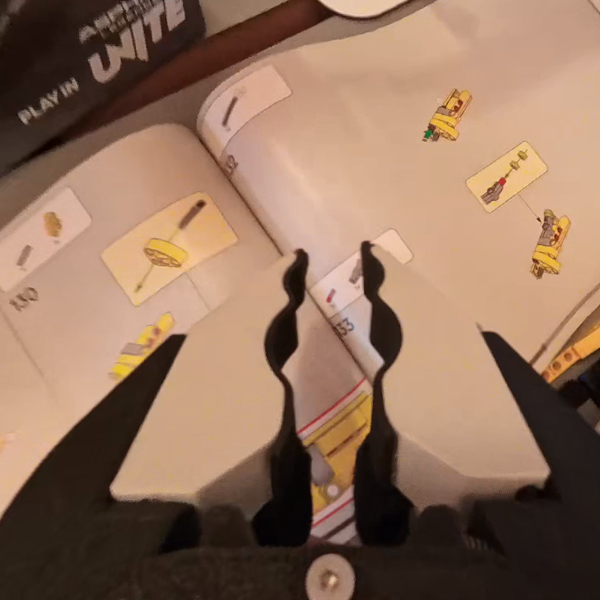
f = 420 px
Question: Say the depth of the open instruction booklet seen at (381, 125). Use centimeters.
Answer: about 20.2 centimeters

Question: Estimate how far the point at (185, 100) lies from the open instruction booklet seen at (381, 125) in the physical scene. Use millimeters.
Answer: about 104 millimeters

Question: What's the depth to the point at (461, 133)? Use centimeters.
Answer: about 21.5 centimeters

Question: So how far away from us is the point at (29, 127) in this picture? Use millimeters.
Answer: about 203 millimeters

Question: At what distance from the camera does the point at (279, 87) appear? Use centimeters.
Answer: about 19.4 centimeters

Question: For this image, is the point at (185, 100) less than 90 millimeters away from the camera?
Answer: nope

